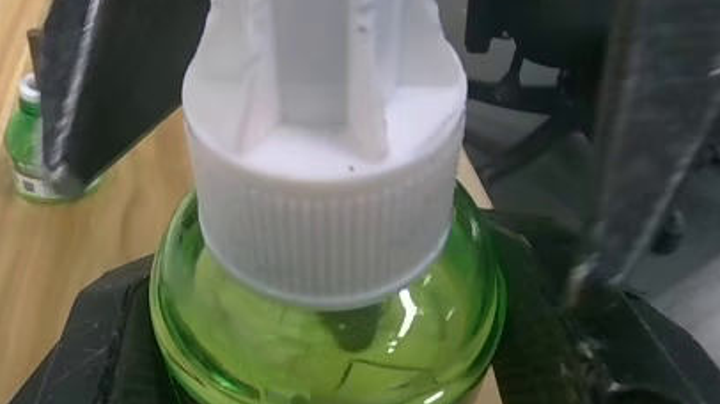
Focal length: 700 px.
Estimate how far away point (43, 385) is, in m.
0.070
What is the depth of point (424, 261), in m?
0.068
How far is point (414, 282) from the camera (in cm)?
7.0
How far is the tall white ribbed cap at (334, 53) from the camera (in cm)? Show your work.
Actual size: about 2.3 cm
Endpoints: (197, 53), (453, 53)
Size in pixels = 453 - 197 = 256 px
Depth = focal length * actual size / size in pixels = 700 * 2.3 / 256 = 6.3 cm
